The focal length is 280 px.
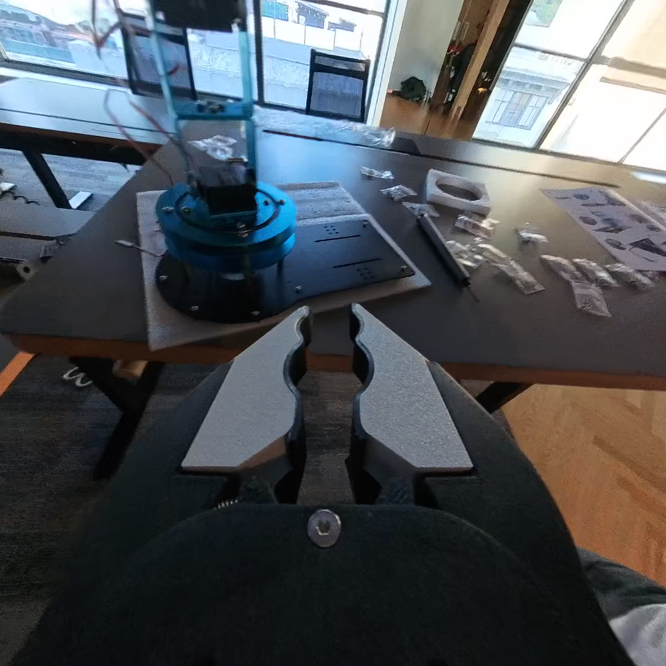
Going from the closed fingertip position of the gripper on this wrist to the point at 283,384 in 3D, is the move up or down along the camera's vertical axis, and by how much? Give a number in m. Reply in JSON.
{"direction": "down", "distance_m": 0.030}

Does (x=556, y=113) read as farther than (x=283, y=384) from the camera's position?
Yes

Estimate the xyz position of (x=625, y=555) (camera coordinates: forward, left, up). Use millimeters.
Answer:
(1136, -1188, -905)

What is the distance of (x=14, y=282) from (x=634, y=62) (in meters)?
5.211

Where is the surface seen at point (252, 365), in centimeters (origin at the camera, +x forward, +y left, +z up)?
(9.4, 2.7, -1.1)

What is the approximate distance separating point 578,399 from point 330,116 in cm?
259.1

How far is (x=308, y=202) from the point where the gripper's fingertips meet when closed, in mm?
345

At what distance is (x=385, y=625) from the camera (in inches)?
1.57

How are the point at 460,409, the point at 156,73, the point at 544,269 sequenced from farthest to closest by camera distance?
the point at 156,73 → the point at 544,269 → the point at 460,409

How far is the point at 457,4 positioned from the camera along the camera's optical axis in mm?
2213

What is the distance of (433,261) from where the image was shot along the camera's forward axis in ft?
1.288

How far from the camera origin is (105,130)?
138.4cm

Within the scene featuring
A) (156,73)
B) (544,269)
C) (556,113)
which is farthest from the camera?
(556,113)

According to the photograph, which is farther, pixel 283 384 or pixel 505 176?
pixel 505 176

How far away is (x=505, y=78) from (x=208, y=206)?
423.8 centimetres

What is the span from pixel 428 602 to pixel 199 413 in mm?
65

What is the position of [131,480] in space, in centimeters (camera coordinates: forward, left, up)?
(6.1, 4.4, -3.2)

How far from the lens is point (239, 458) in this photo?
6.6 centimetres

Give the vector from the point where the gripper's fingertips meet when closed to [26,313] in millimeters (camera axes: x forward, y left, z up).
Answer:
(95, 271, 3)

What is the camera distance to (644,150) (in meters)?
3.530

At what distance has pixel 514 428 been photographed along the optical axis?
4.679 feet

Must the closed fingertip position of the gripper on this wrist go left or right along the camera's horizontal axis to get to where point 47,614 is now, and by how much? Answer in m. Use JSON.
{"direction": "left", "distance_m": 0.045}

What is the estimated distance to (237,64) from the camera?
0.197m

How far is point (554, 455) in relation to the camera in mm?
1368

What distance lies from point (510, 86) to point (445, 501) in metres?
4.429

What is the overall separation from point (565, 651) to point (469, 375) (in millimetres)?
285

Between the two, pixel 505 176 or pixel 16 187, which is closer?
pixel 505 176
